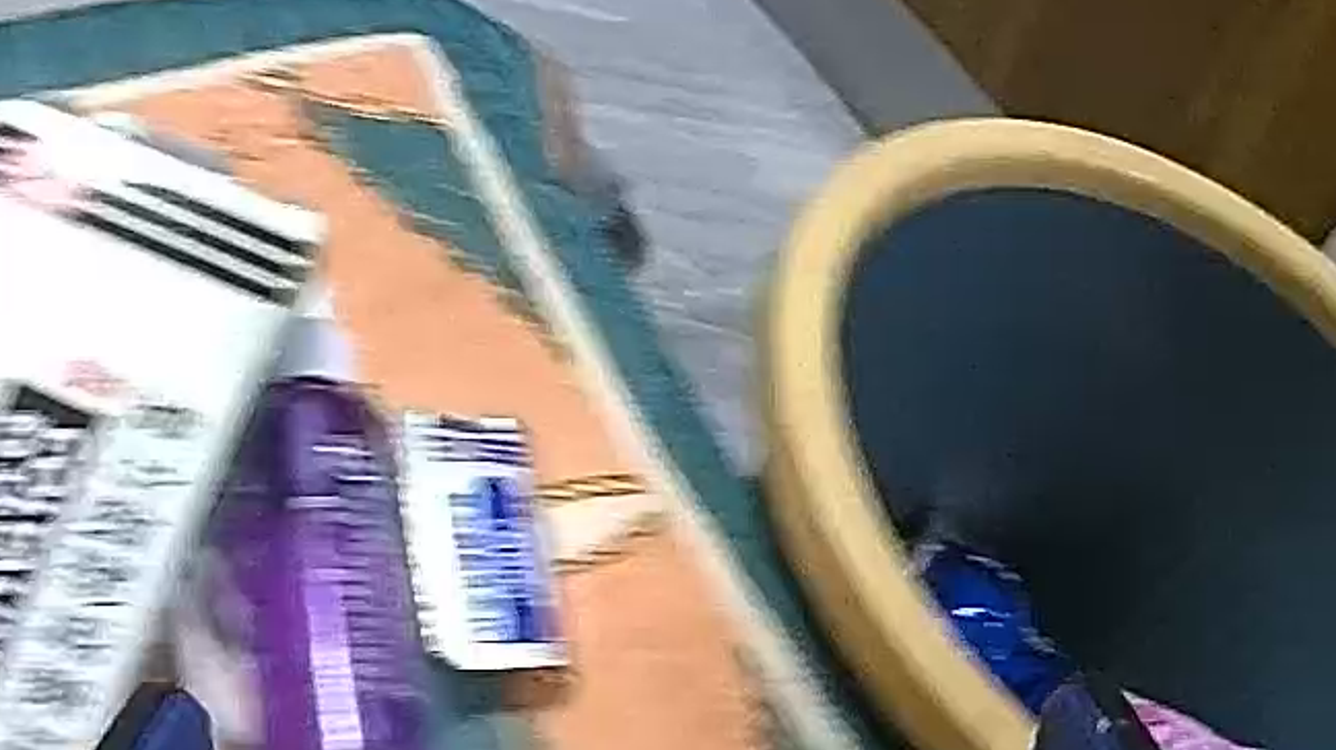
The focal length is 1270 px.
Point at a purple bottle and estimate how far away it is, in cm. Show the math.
Position in the image: (332, 612)
Endpoints: (226, 628), (413, 598)
Apparent size = √((413 - 226)² + (628 - 598)²) = 189 px
True size ≈ 3.5 cm
Distance = focal length × true size / apparent size = 1270 × 3.5 / 189 = 23.5 cm
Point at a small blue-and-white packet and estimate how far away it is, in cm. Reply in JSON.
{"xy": [489, 540], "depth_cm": 24.8}
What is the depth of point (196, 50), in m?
0.33
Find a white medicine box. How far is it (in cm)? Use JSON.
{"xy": [31, 468], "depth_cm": 20.5}
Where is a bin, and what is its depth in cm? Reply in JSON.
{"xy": [1081, 178], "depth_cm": 37.8}
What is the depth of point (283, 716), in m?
0.20
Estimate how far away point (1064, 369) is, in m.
0.43
